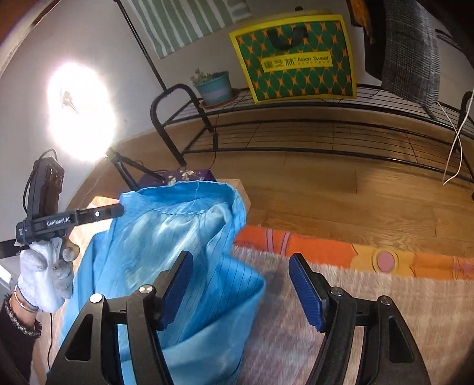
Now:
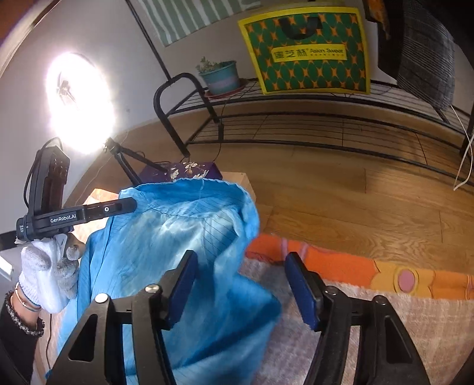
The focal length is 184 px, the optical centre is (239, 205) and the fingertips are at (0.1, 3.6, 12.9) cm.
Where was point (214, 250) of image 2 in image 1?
[207, 237]
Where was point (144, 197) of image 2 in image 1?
[145, 200]
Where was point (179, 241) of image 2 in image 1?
[178, 234]
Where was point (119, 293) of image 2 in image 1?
[122, 286]
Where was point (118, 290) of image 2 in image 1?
[121, 283]
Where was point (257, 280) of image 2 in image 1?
[245, 261]
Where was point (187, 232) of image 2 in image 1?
[185, 227]
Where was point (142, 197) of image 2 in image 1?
[143, 199]
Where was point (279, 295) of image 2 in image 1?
[265, 274]
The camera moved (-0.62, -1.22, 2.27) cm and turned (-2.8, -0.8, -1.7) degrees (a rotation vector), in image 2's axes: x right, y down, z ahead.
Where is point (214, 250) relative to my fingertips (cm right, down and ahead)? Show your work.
Same point in image 1: (207, 237)
Lens distortion: small
Corrected for the turn = (207, 237) rotated by (2.8, 0.8, 1.7) degrees = (209, 227)
Shift in y = 227 - 250 = -23 px
Pixels from centre = 227 - 205 = 22 px
Depth = (focal length * move down - pixels from centre * move ahead) / shift = (184 * (-1.22) - 22 * 2.27) / (-23) = (-224.48 - 49.94) / (-23) = -274.42 / (-23) = 11.9 cm
Right of the camera = (x - centre x) * depth / focal length = (214 - 239) * 11.9 / 184 = -1.6 cm
Down from the camera = (y - centre y) * depth / focal length = (250 - 205) * 11.9 / 184 = 2.9 cm
From the fingertips = (right, down, depth) - fingertips = (-1.6, 2.9, 11.9) - (0.1, 3.6, 12.9) = (-1.7, -0.7, -1.0) cm
Between the fingers? yes
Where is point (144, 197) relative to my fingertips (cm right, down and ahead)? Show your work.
Same point in image 1: (145, 200)
Lens distortion: too large to triangulate
Depth by eye ~ 18.8 cm
Right of the camera ~ -10.7 cm
Down from the camera ~ -0.9 cm
From the fingertips = (right, down, depth) - fingertips = (-10.7, -0.9, 18.8) - (0.1, 3.6, 12.9) = (-10.8, -4.5, 5.9) cm
Between the fingers? no
